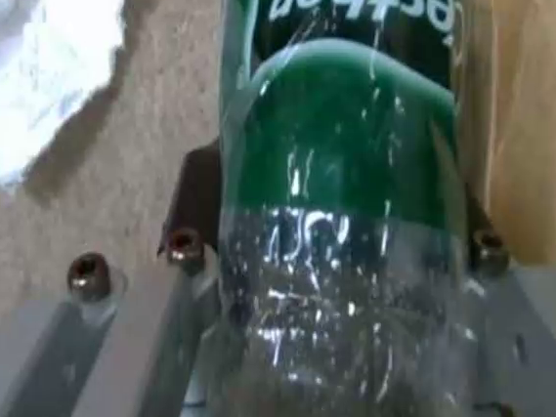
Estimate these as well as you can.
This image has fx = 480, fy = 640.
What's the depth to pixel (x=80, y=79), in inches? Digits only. 5.4
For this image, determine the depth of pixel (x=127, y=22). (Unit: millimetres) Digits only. 152
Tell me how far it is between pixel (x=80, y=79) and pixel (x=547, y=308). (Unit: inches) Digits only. 4.9
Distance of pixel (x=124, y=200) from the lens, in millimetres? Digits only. 142
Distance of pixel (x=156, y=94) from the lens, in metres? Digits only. 0.148
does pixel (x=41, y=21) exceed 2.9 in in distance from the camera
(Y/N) Y
